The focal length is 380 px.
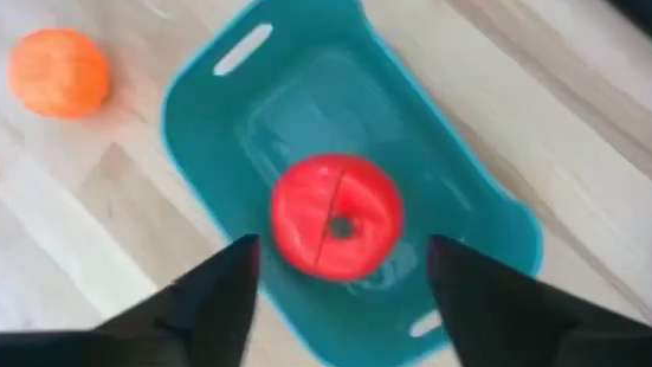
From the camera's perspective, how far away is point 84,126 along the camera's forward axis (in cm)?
23.1

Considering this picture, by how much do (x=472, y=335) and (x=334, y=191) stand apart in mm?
80

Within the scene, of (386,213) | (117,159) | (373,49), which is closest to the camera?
(386,213)

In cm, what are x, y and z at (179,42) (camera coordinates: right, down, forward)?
(-8.4, -8.0, 21.5)

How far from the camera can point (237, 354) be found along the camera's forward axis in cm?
8.4

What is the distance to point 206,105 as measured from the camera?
17.9 cm

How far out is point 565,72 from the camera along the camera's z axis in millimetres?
182

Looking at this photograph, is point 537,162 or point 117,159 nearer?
point 537,162

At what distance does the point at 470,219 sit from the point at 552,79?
0.076 m

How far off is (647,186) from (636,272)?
0.134 feet

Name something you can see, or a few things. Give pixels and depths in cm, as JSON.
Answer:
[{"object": "teal tub", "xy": [450, 197], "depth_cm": 19.5}, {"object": "red fruit", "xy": [336, 216], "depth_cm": 15.2}]

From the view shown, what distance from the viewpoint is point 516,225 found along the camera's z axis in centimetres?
15.4

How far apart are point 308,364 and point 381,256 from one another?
0.330 ft

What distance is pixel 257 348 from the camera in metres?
0.222

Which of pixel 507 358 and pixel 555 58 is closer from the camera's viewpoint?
pixel 507 358

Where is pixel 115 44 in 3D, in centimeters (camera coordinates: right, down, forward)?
(-12.5, -8.3, 22.3)

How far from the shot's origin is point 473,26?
18.8 centimetres

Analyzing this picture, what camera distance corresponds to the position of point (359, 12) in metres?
0.159
